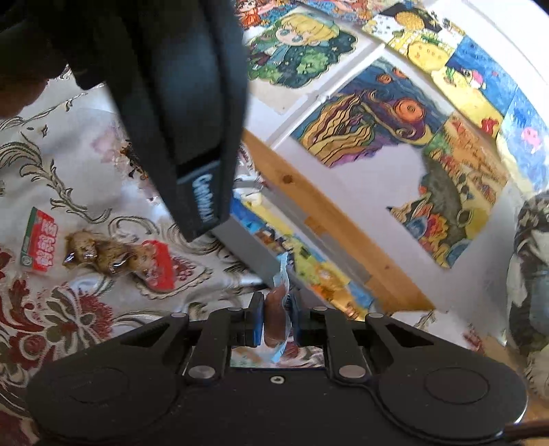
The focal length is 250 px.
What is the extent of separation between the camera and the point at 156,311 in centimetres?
18.4

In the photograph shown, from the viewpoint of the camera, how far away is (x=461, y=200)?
1.748 ft

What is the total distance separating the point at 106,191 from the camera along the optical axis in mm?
225

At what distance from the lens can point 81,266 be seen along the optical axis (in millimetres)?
158

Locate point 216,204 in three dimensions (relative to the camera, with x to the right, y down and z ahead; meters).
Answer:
(-0.017, -0.009, 0.072)

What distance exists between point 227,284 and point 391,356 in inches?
8.18

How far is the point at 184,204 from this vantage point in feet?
0.21

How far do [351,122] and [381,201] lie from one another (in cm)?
20.8

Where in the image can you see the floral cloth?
(51, 308)

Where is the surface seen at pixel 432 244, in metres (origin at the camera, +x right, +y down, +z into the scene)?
(0.386, 0.020, 0.556)

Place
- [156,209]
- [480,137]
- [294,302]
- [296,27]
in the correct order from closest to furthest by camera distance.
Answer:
1. [294,302]
2. [156,209]
3. [480,137]
4. [296,27]

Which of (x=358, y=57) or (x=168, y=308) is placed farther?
(x=358, y=57)

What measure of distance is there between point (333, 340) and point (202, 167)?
0.199 feet

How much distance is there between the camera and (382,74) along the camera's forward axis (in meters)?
0.55

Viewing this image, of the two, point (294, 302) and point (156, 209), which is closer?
point (294, 302)

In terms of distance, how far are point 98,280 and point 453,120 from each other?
80.2 cm

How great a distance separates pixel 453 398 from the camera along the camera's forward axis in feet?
0.13

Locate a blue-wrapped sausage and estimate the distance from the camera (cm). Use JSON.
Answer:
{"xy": [276, 314], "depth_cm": 12.9}

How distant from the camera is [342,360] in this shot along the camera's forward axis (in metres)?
0.06
